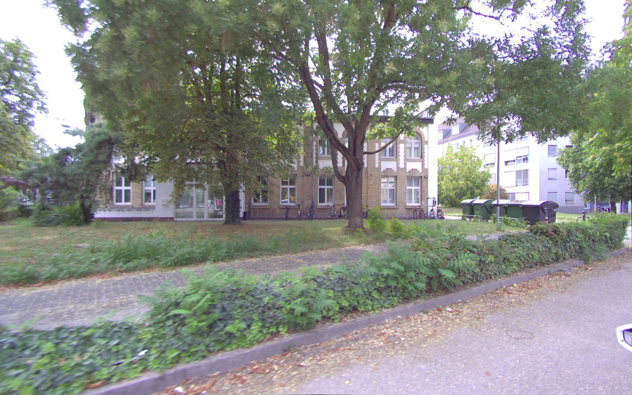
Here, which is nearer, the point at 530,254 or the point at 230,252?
the point at 530,254

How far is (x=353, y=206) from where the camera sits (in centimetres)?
1216

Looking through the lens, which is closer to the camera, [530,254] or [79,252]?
[530,254]

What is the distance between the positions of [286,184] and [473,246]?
20.2 meters

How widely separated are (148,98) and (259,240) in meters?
5.20

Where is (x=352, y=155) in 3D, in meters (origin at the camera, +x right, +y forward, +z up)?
(1.25, 11.92, 1.56)

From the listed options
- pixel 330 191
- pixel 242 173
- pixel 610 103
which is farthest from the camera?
pixel 330 191

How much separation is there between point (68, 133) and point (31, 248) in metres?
10.9

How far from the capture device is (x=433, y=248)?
4785mm

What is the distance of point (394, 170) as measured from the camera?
84.4 ft

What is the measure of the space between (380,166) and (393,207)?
131 inches

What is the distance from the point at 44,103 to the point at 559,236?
3687 centimetres

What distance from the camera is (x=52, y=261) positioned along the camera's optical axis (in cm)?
638

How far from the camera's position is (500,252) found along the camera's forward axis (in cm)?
599

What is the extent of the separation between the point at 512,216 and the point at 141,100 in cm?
1743

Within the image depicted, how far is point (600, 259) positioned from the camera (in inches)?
305

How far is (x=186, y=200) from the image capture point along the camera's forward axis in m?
23.5

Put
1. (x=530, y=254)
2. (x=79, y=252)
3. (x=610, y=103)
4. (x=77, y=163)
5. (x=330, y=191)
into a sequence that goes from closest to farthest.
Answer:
(x=530, y=254) < (x=79, y=252) < (x=610, y=103) < (x=77, y=163) < (x=330, y=191)

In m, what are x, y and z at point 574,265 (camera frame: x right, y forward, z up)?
(5.56, 7.03, -1.36)

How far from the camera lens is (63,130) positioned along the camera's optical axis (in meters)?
17.3

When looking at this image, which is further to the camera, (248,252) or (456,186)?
(456,186)

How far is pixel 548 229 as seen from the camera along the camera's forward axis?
7089mm

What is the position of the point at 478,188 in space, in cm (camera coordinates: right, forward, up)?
(1890, 3834, 130)
